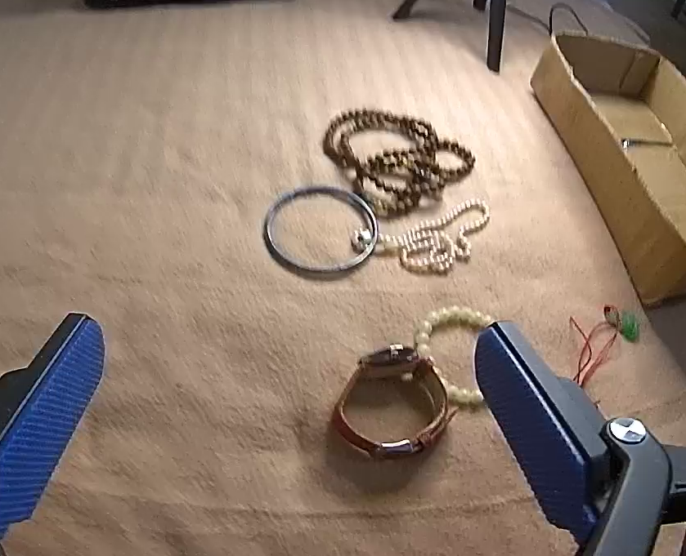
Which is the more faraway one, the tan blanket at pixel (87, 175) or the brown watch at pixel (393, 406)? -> the tan blanket
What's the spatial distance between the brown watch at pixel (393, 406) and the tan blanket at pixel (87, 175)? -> 247 mm
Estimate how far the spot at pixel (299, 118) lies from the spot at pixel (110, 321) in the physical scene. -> 209 mm
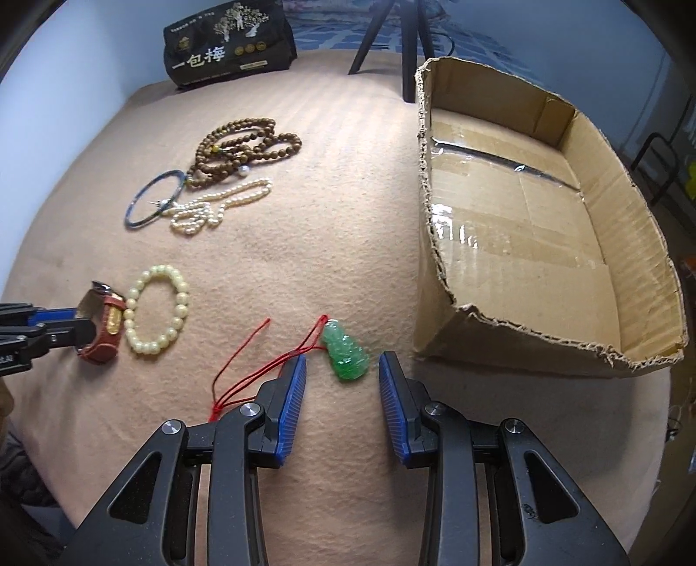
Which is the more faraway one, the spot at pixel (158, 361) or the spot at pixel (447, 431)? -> the spot at pixel (158, 361)
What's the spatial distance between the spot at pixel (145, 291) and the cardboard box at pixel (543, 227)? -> 278 mm
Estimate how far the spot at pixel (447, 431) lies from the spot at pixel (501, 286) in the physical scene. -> 93 mm
